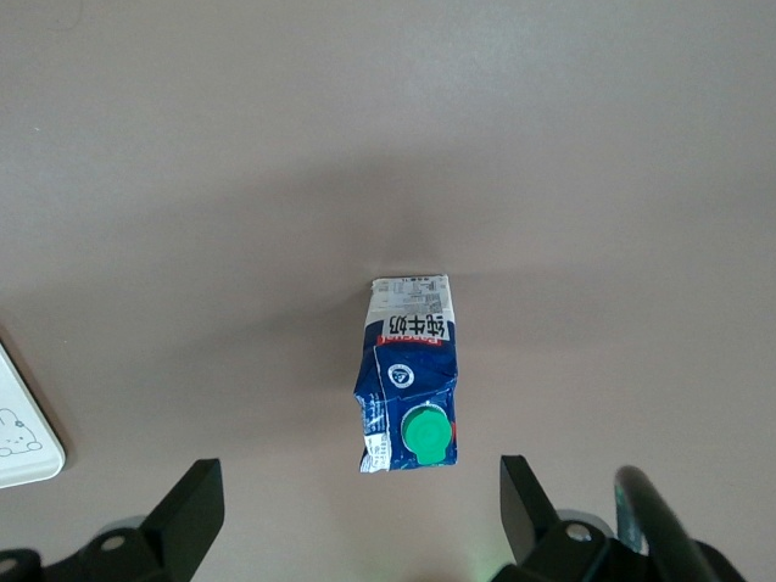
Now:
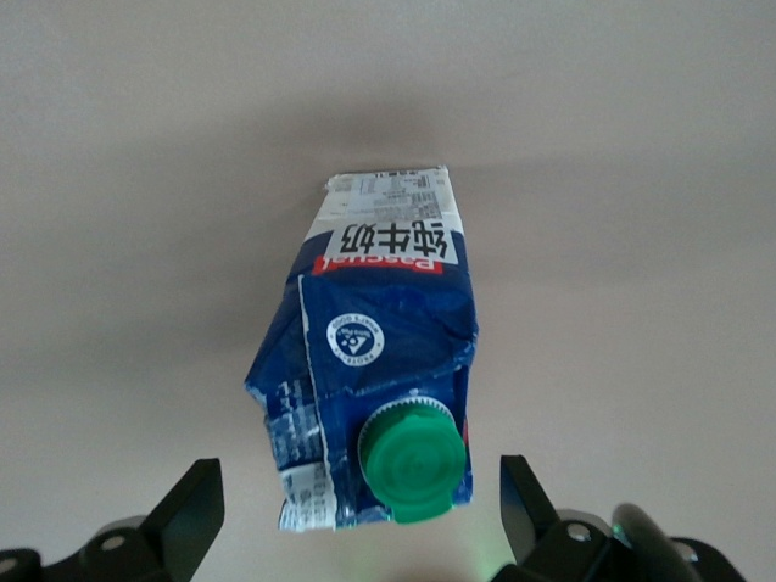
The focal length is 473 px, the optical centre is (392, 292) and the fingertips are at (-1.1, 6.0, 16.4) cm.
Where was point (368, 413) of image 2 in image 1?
[406, 410]
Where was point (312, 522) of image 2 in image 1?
[378, 464]
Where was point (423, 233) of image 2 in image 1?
[432, 322]
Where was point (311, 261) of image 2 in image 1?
[375, 337]
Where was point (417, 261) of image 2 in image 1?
[429, 339]
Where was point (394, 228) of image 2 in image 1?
[416, 319]
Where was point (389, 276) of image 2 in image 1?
[415, 347]
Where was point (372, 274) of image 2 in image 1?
[407, 345]
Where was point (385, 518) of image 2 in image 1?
[413, 465]
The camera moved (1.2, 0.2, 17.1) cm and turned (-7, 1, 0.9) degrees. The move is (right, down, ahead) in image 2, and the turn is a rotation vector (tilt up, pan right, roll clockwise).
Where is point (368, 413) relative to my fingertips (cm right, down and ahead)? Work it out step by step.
Same point in image 1: (406, 410)
Lens distortion: small
Without the rotation = (406, 410) rotated by (7, -1, -0.9) degrees = (399, 350)
Disparity in y = 350 - 413 = -63 px
Pixels from centre = 350 - 292 = 58 px
Depth = (focal length × move down - pixels from centre × move ahead) / disparity = (473 × 0.2 - 58 × 17.1) / (-63) = (94.6 - 991.8) / (-63) = -897.2 / (-63) = 14.2 cm
Right of the camera = (x - centre x) × depth / focal length = (368 - 392) × 14.2 / 473 = -0.7 cm
Down from the camera = (y - centre y) × depth / focal length = (413 - 292) × 14.2 / 473 = 3.6 cm
From the fingertips = (right, down, depth) - fingertips = (-0.7, 3.6, 14.2) - (-1.1, 6.0, 16.4) = (0.4, -2.4, -2.2) cm
Would closing now pinch that exact spot? no
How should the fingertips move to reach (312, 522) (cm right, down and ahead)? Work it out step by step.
Same point in image 1: (378, 464)
Lens distortion: small
Without the rotation = (378, 464) rotated by (7, -1, -0.9) degrees = (373, 401)
Disparity in y = 401 - 522 = -121 px
Pixels from centre = 401 - 292 = 109 px
Depth = (focal length × move down - pixels from centre × move ahead) / disparity = (473 × 0.2 - 109 × 17.1) / (-121) = (94.6 - 1863.9) / (-121) = -1769.3 / (-121) = 14.6 cm
Right of the camera = (x - centre x) × depth / focal length = (312 - 392) × 14.6 / 473 = -2.5 cm
Down from the camera = (y - centre y) × depth / focal length = (522 - 292) × 14.6 / 473 = 7.1 cm
From the fingertips = (right, down, depth) - fingertips = (-2.5, 7.1, 14.6) - (-1.1, 6.0, 16.4) = (-1.4, 1.1, -1.8) cm
Would closing now pinch that exact spot? yes
